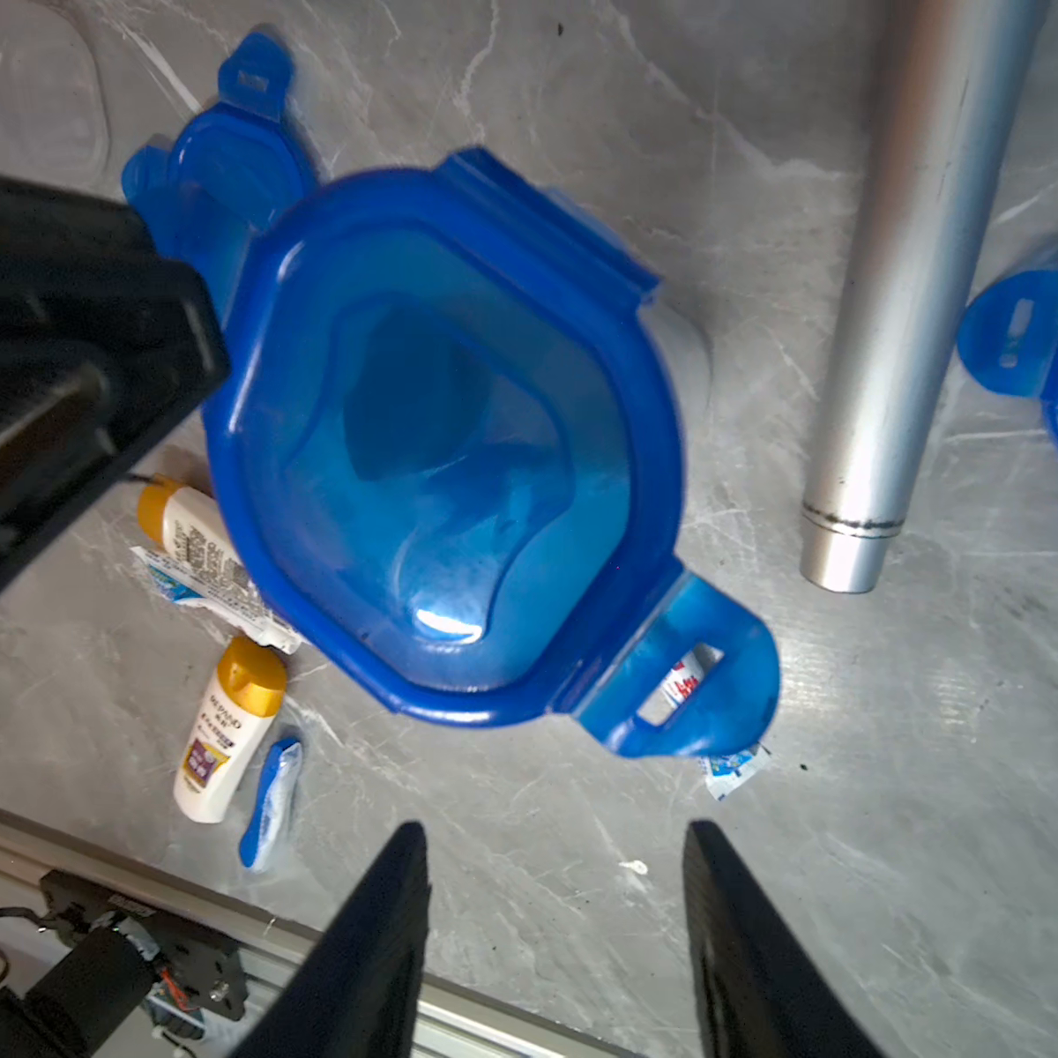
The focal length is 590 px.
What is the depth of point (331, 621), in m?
0.107
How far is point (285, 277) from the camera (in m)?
0.093
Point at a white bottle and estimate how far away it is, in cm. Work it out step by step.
Position in the image: (248, 685)
Edge pixels: (197, 717), (256, 747)
Size in the image = sqrt((256 - 197)^2 + (747 - 717)^2) = 66 px
True size ≈ 3.6 cm
Distance = focal length * true size / size in the image = 590 * 3.6 / 66 = 32.2 cm
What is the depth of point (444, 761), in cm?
31.3
